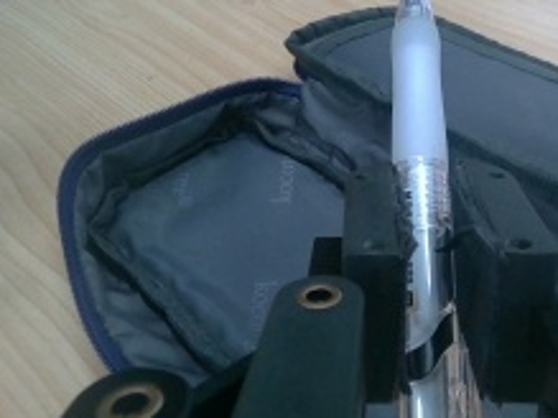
What's the z-distance of the surface at <31, 115> from the camera?
A) 102 cm
B) 59 cm
C) 35 cm
C
Let me know whether the surface at <439, 273> is farther from the camera than 20 cm.
A) No
B) Yes
A
What's the distance between the surface at <31, 115> and the surface at <498, 80>?
A) 17 cm
B) 10 cm
C) 26 cm
C
How far does the surface at <171, 70> lie from the point of view of this shot?
A) 35 cm
B) 19 cm
A
Give the depth of the surface at <498, 80> relative to the camera.
A) 6 cm
B) 25 cm
C) 13 cm
B
Report the depth value at the surface at <536, 345>.
A) 18 cm
B) 7 cm
C) 11 cm
B
